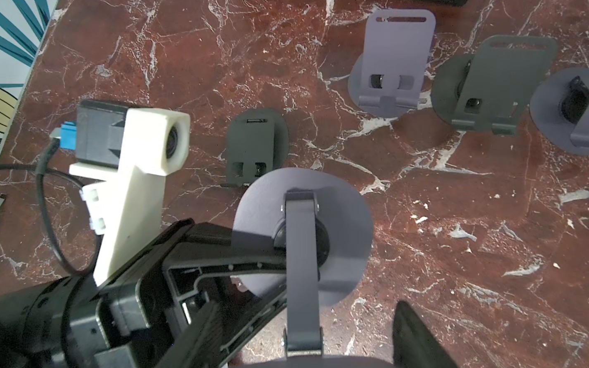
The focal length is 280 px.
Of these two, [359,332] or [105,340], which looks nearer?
[359,332]

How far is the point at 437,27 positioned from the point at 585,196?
222mm

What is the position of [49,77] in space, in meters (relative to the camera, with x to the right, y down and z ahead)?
(-0.388, -0.158, 0.444)

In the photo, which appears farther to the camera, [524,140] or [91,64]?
[91,64]

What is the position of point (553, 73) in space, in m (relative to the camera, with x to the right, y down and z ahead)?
(0.277, -0.110, 0.280)

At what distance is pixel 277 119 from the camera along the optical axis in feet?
1.131

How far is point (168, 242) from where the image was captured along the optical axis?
0.557 ft

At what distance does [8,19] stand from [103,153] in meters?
0.561

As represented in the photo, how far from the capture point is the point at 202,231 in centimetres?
18.1

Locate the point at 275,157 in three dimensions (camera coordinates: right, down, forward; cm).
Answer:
(-2.3, -3.1, 33.9)

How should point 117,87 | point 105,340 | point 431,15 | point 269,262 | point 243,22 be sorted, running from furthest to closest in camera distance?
point 117,87, point 243,22, point 431,15, point 269,262, point 105,340

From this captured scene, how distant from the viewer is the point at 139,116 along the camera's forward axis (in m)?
0.139

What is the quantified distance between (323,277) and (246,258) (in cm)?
4.9

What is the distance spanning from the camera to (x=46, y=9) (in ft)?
1.681

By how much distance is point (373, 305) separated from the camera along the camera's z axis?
300 mm

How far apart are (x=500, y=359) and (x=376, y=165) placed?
20.4 cm

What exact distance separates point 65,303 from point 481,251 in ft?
1.094

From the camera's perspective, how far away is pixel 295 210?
0.146 metres

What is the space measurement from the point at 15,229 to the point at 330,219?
19.37 inches

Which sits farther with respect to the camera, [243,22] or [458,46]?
[243,22]

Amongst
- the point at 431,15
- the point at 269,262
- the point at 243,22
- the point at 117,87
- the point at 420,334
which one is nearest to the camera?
the point at 420,334

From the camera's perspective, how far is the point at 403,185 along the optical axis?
30.5cm

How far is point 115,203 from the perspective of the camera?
145mm
